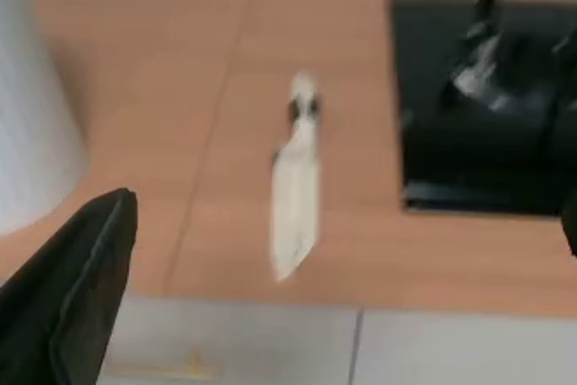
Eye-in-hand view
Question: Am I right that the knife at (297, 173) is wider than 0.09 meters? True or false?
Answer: False

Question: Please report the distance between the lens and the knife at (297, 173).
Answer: The range from the camera to the knife at (297, 173) is 0.542 meters.

